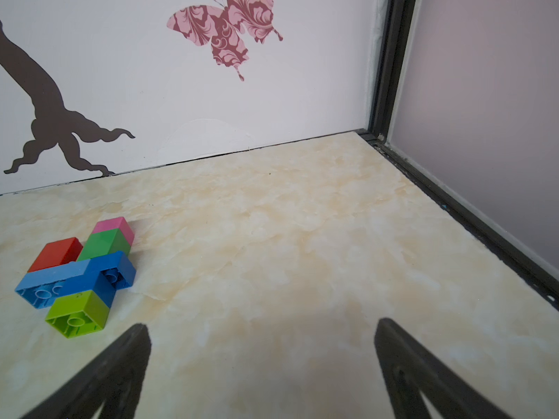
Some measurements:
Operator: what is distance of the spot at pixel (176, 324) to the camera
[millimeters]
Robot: Estimated at 208 millimeters.
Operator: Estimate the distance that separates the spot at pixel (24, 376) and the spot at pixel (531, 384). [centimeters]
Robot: 37.3 centimeters or so.
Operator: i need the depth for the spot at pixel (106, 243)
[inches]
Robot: Depth: 9.5 inches.
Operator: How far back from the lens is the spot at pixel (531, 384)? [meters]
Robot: Looks like 0.169 meters.
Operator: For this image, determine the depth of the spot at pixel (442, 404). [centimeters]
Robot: Around 6.8 centimeters.
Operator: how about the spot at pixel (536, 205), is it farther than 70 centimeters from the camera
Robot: no
